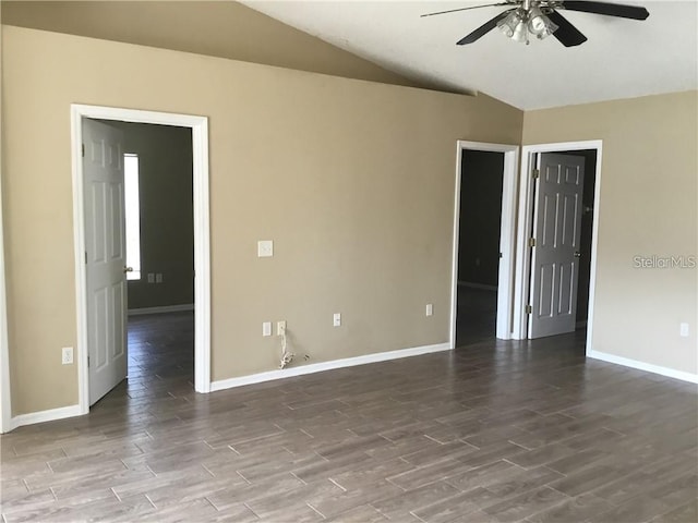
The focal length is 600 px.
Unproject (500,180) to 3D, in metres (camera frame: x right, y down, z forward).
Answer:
(2.53, -1.36, 10.00)

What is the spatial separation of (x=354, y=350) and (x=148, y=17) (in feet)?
10.7

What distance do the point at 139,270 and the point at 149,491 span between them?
16.5ft

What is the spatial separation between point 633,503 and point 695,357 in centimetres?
261

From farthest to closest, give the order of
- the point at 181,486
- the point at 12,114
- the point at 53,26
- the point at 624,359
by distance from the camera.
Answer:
the point at 624,359
the point at 53,26
the point at 12,114
the point at 181,486

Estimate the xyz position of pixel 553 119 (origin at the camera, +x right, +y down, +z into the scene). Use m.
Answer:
(2.07, -1.44, 6.05)

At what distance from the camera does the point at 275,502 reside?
2959 millimetres

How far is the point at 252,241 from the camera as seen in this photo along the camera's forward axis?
15.5 feet

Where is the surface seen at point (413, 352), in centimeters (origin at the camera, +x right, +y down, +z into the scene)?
(63, 89, 581)

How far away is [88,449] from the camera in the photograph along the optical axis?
3.54m

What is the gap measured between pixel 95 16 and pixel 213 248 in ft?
6.45

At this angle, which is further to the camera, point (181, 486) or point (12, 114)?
point (12, 114)

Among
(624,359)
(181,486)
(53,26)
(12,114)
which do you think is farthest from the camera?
(624,359)

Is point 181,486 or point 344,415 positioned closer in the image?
point 181,486

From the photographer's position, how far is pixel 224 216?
4.56m

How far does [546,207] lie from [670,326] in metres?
1.82

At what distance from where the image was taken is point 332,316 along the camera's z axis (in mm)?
5266

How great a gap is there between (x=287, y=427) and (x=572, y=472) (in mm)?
1762

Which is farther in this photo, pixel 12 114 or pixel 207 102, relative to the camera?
pixel 207 102

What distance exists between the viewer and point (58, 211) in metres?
3.87

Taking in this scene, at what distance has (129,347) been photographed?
595cm

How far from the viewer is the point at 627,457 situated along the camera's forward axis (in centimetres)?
357

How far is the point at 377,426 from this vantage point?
13.1 ft
